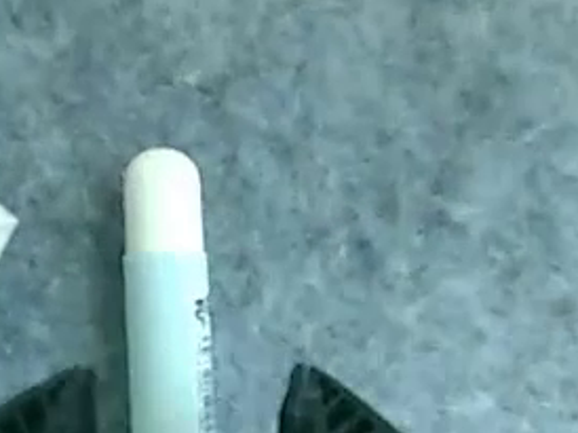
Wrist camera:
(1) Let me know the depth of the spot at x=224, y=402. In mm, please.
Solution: approx. 141 mm
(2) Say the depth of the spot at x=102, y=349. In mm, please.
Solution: approx. 139 mm
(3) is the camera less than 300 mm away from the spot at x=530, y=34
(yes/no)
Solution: yes
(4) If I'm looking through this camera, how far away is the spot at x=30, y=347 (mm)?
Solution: approx. 138 mm
